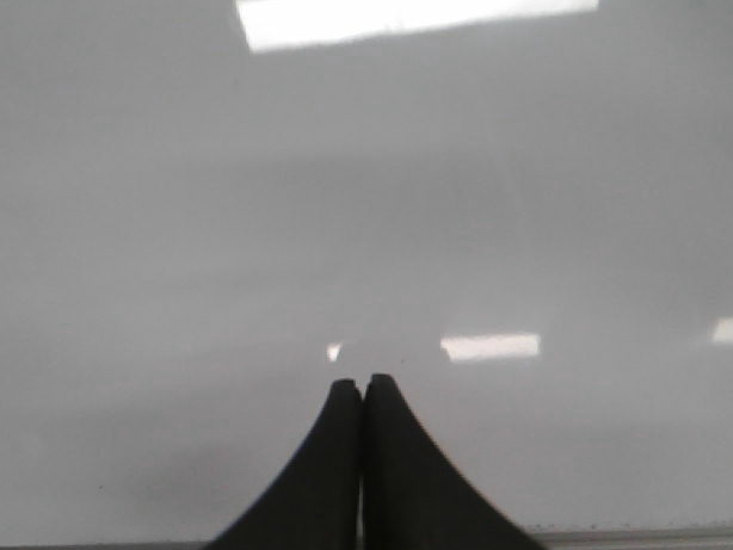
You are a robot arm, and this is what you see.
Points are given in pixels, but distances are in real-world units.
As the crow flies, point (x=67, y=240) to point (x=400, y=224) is 10.2 centimeters.
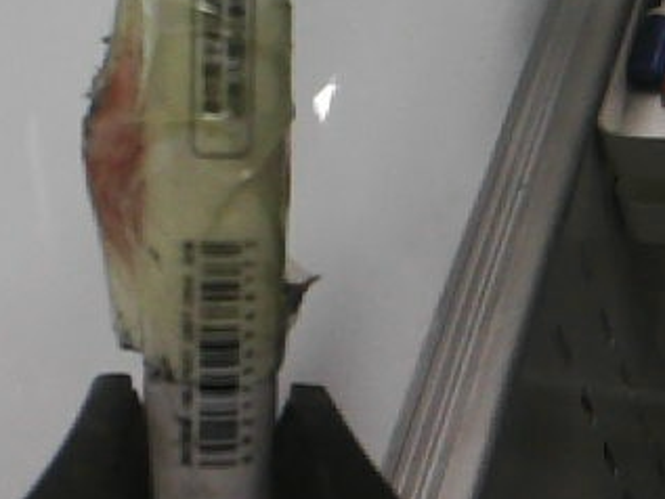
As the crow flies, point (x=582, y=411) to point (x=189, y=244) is 37.5 centimeters.
